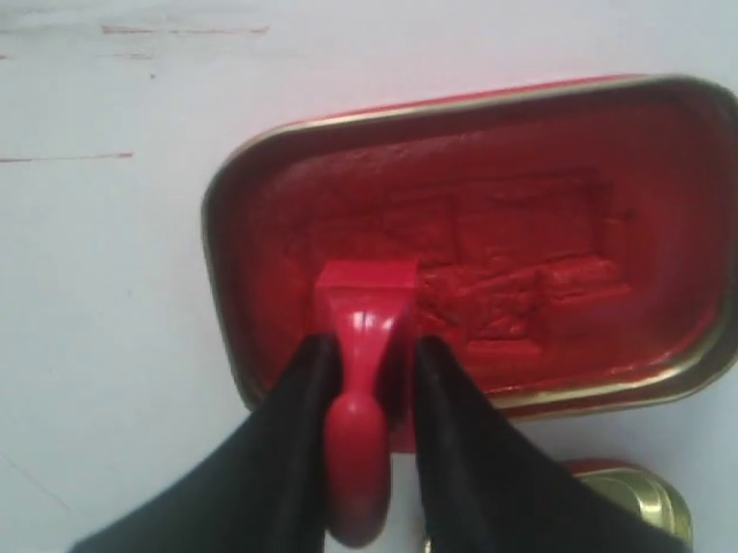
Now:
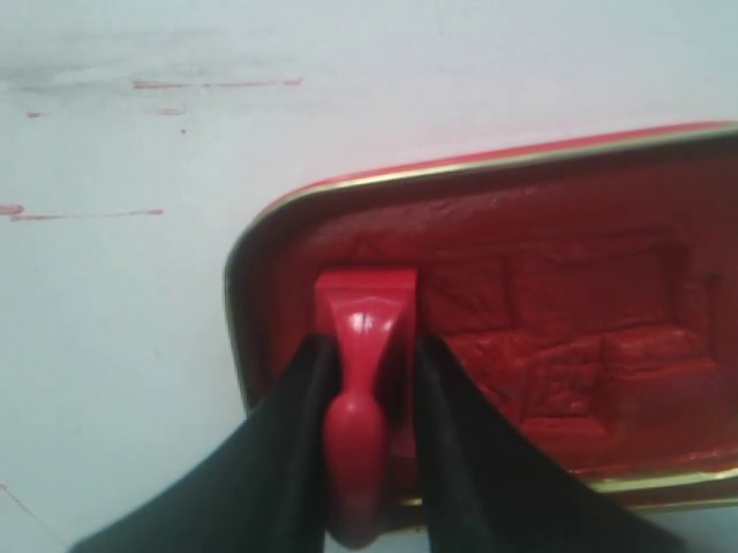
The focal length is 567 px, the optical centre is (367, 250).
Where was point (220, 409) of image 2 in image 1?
[196, 337]
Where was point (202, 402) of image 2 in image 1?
[181, 332]
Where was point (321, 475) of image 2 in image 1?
on the gripper
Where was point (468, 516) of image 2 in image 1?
on the gripper
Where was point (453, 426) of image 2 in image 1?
on the gripper
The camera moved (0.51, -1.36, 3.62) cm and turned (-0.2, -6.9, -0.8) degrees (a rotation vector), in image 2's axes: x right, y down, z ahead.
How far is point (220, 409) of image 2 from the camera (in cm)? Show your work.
Same point in image 1: (196, 337)
Lens distortion: small
Without the rotation = (196, 337) rotated by (0.2, 6.9, 0.8) degrees = (267, 331)
Shift in y = 331 - 409 = -78 px
Pixels from centre = 331 - 250 = 81 px
Depth = (focal length * move down - pixels from centre * move ahead) / shift = (567 * (-1.36) - 81 * 3.62) / (-78) = (-771.12 - 293.22) / (-78) = -1064.34 / (-78) = 13.6 cm
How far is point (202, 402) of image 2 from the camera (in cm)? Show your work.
Same point in image 1: (181, 332)
Lens distortion: small
Without the rotation = (181, 332) rotated by (0.2, 6.9, 0.8) degrees = (253, 325)
Shift in y = 325 - 402 = -77 px
Pixels from centre = 325 - 250 = 75 px
Depth = (focal length * move down - pixels from centre * move ahead) / shift = (567 * (-1.36) - 75 * 3.62) / (-77) = (-771.12 - 271.5) / (-77) = -1042.62 / (-77) = 13.5 cm
